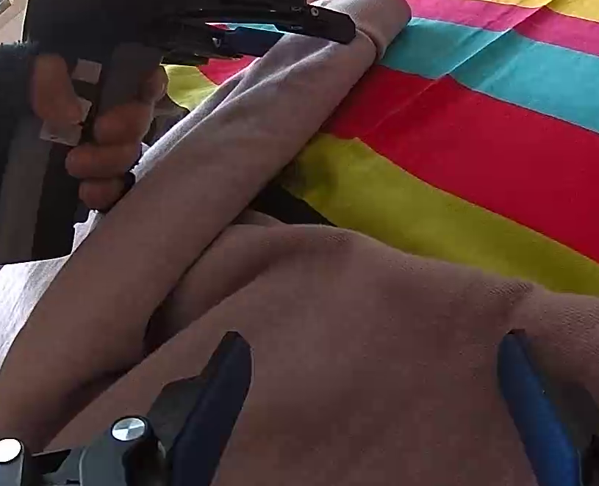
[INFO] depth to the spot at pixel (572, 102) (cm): 19
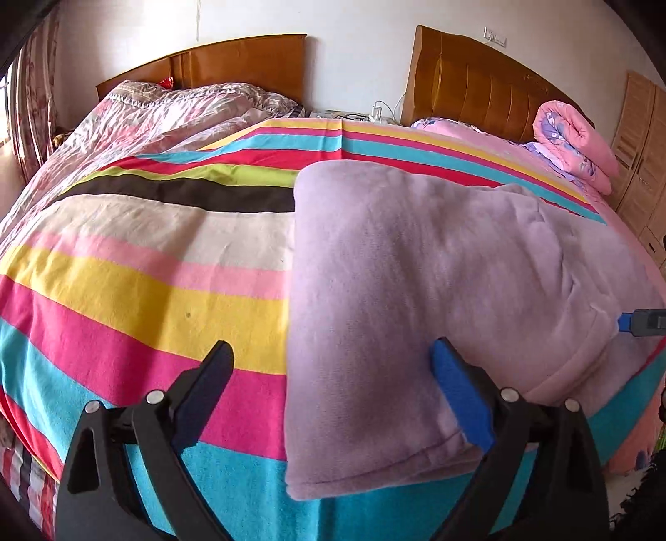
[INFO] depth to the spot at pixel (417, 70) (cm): 105
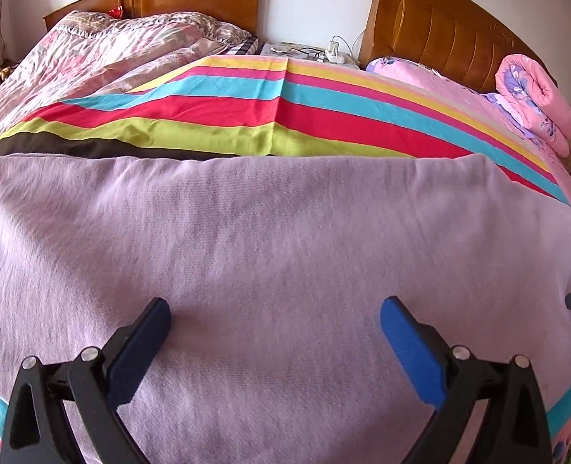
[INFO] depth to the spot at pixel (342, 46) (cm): 118
